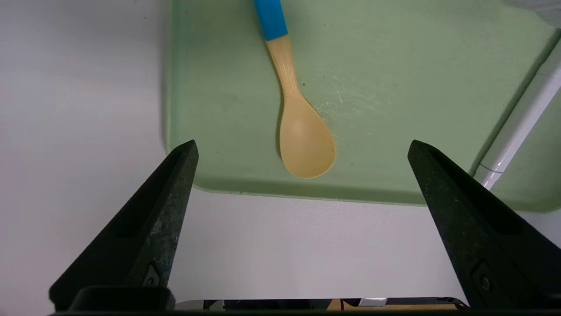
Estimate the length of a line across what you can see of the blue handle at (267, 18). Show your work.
Physical size ≈ 1.4 cm
Edges: (259, 21), (283, 14)
Size in the image = sqrt((283 - 259)^2 + (21 - 14)^2) = 25 px
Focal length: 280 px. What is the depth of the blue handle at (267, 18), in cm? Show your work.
Depth = focal length * physical size / size in the image = 280 * 1.4 / 25 = 15.7 cm
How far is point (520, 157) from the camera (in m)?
0.254
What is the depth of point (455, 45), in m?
0.199
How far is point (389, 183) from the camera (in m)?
0.250
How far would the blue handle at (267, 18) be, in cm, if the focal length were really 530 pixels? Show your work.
Depth = focal length * physical size / size in the image = 530 * 1.4 / 25 = 29.7 cm
